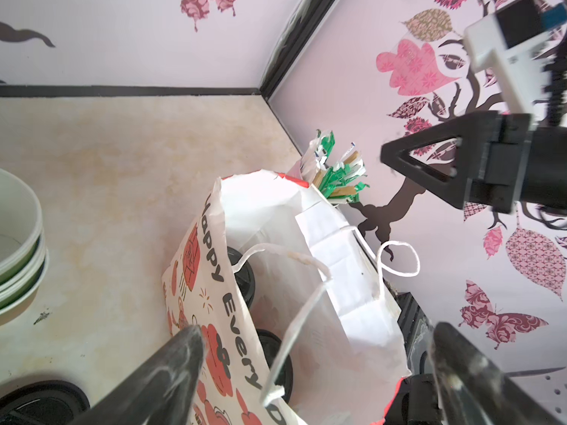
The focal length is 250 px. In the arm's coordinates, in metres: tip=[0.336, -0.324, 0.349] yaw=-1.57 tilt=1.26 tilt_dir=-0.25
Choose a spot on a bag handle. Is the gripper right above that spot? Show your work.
Bag handle: pixel (271, 391)
Spot straight below the gripper: (140, 403)
Gap right in the picture: about 0.029 m
Gap up in the picture: about -0.007 m (measured in the arm's xy plane; from this camera angle, the point appears above the landing spot)
Picture right, in the arm's axes = (cos(yaw), sin(yaw)) = (cos(-1.57), sin(-1.57)) = (0.001, -1.000)
Picture up, in the arm's axes = (-sin(yaw), cos(yaw)) = (1.000, 0.001)
Move = gap right * picture right + gap up * picture up = 0.029 * (0.001, -1.000) + (-0.007) * (1.000, 0.001) = (-0.007, -0.029) m
Target = tip + move = (0.336, -0.324) + (-0.007, -0.029) = (0.329, -0.353) m
Distance to move = sqrt((-0.007)^2 + (-0.029)^2) = 0.030 m
Lined up (within 0.02 m)? 0.030 >= 0.02, so no
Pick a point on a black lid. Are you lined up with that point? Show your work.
Black lid: pixel (43, 405)
Spot straight below the gripper: (140, 403)
Gap right in the picture: about -0.085 m
Gap up in the picture: about -0.005 m
Picture right, in the arm's axes = (cos(yaw), sin(yaw)) = (cos(-1.57), sin(-1.57)) = (0.001, -1.000)
Picture up, in the arm's axes = (-sin(yaw), cos(yaw)) = (1.000, 0.001)
Move = gap right * picture right + gap up * picture up = -0.085 * (0.001, -1.000) + (-0.005) * (1.000, 0.001) = (-0.005, 0.085) m
Target = tip + move = (0.336, -0.324) + (-0.005, 0.085) = (0.331, -0.239) m
Distance to move = sqrt((-0.005)^2 + 0.085^2) = 0.085 m
Lined up (within 0.02 m)? 0.085 >= 0.02, so no
